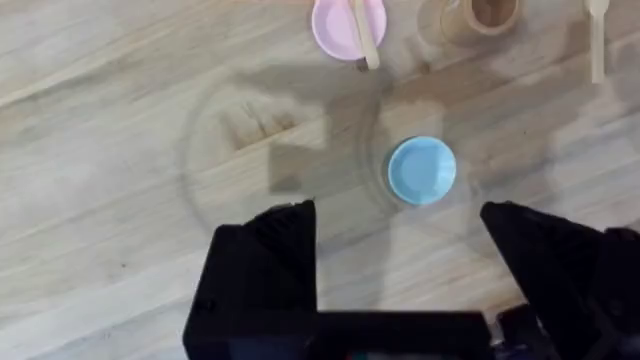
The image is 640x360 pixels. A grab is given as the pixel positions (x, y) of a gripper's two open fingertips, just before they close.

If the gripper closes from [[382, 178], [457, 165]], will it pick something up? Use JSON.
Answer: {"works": true}

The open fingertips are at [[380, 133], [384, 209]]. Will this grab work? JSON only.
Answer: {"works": false, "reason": "slips"}

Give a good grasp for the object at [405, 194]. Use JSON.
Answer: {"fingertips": [[404, 205], [435, 133]]}

